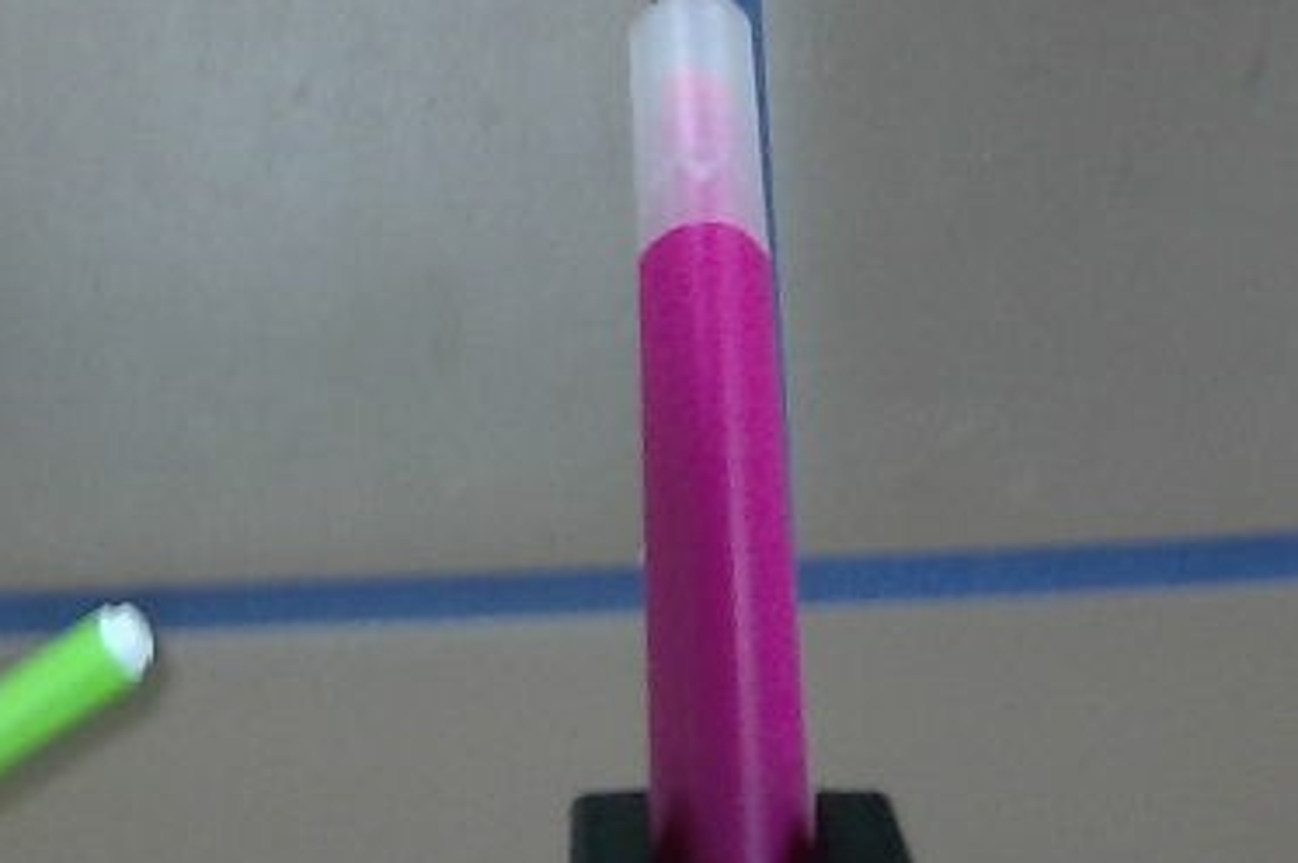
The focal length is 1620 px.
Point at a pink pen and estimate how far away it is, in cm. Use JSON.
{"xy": [732, 816], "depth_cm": 15.1}
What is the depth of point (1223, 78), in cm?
36.3
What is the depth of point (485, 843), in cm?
32.4
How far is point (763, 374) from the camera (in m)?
0.179
